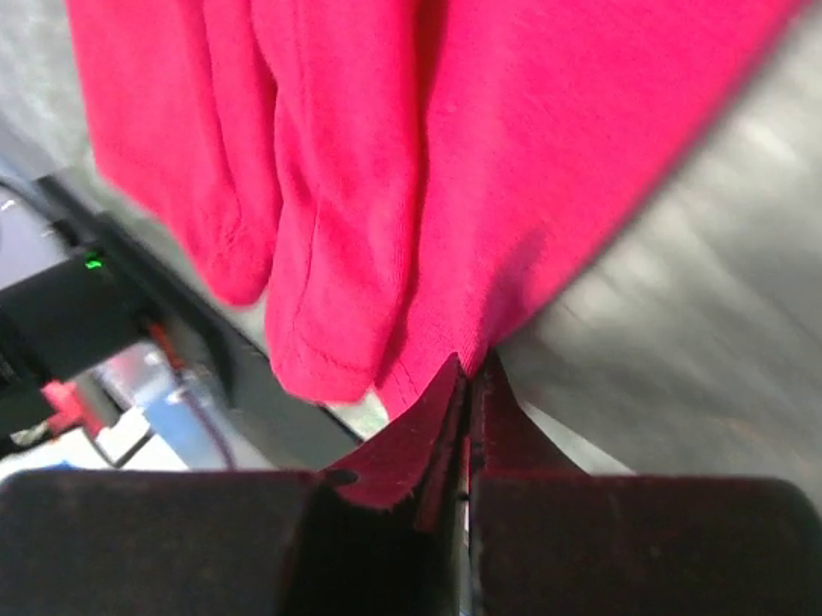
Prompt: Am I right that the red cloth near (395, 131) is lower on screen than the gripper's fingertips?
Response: no

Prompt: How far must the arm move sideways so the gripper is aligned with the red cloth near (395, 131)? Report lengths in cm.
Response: 1.5 cm to the left

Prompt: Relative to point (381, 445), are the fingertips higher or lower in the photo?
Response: higher

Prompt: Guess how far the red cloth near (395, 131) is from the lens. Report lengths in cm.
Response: 11.8 cm

